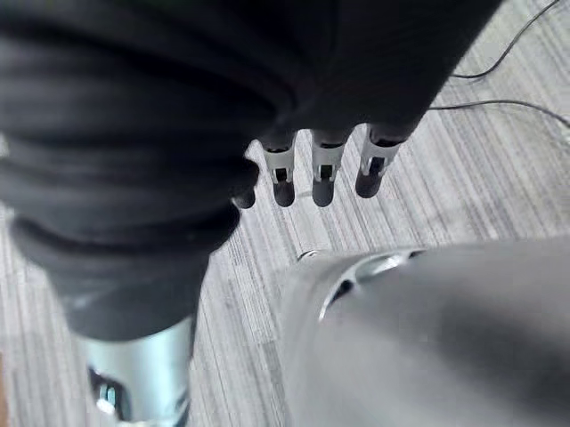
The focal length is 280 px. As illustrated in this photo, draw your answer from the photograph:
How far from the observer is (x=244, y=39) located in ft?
0.198

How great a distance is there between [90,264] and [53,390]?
869 millimetres

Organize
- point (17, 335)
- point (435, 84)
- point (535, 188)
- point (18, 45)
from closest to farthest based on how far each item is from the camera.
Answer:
point (18, 45), point (435, 84), point (535, 188), point (17, 335)

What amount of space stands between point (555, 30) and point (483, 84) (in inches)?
6.31

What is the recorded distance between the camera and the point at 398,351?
0.468 feet

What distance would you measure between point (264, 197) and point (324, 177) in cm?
49.5

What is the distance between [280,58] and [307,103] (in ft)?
0.045

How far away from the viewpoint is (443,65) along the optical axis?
6.8 centimetres

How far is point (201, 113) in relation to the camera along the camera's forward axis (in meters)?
0.069

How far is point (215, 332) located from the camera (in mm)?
661

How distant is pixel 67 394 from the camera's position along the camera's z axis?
2.238ft

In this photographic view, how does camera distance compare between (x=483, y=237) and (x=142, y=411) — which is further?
(x=483, y=237)

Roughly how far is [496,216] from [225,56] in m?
0.627

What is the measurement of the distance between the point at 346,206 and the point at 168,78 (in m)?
0.582

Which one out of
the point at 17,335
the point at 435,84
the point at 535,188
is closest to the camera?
the point at 435,84

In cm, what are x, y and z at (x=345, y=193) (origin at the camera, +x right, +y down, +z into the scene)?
(16.2, -7.4, 61.6)

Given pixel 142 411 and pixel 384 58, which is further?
pixel 142 411

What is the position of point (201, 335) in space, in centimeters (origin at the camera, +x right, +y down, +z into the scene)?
(-16.5, 25.8, 67.0)

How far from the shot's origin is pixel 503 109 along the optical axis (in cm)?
52.8

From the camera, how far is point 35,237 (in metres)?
0.081

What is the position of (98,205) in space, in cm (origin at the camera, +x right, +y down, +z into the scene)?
(-4.5, -0.6, 7.3)

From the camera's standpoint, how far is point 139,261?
89 mm

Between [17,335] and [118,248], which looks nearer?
[118,248]
